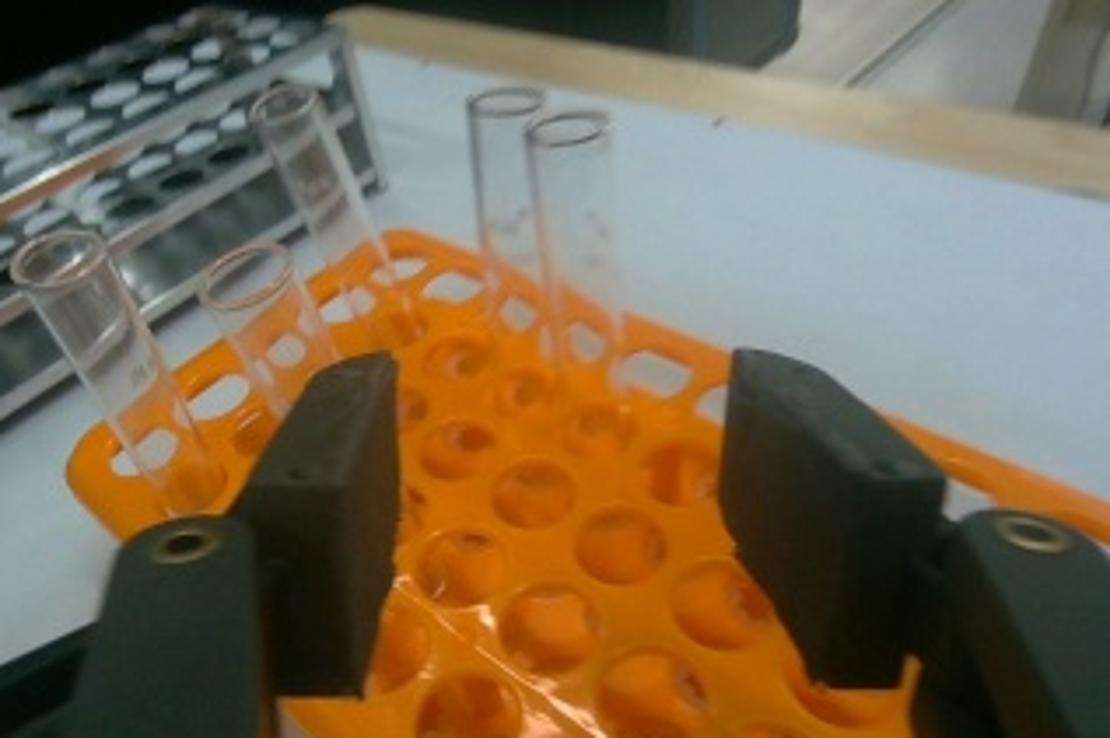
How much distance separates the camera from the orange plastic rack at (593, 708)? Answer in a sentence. The orange plastic rack at (593, 708) has a depth from the camera of 0.13 m.
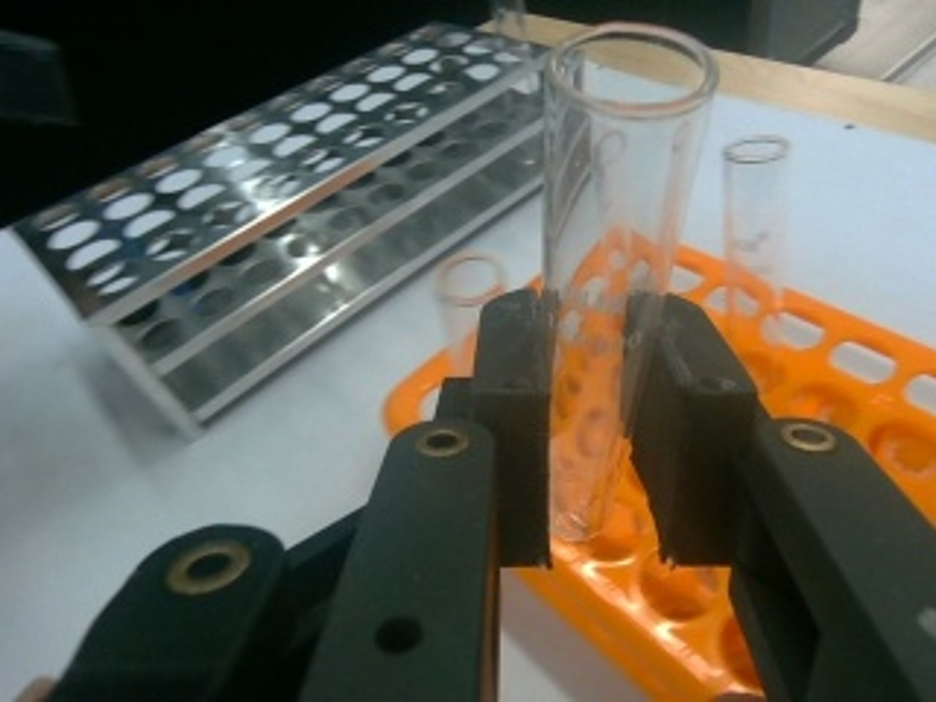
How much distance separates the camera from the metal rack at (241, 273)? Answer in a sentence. The metal rack at (241, 273) has a depth from the camera of 0.28 m.
